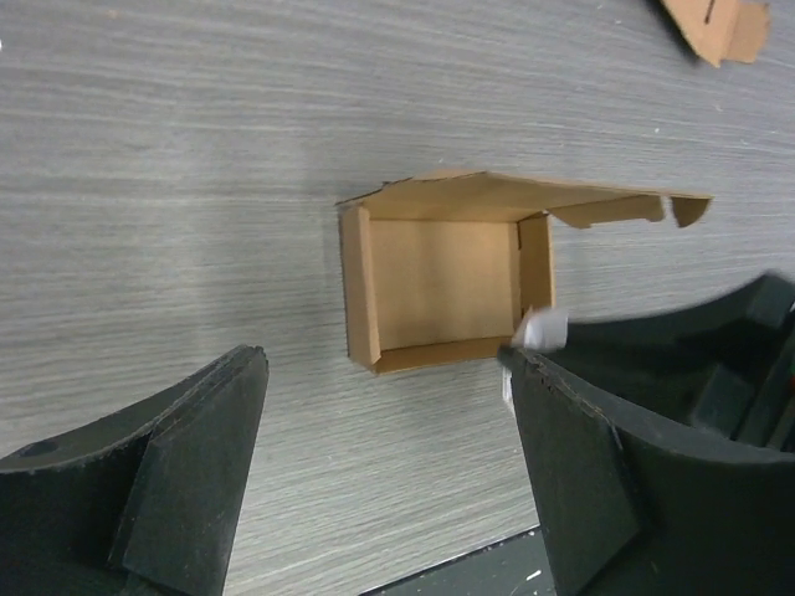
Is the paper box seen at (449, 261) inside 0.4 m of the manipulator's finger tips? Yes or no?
Yes.
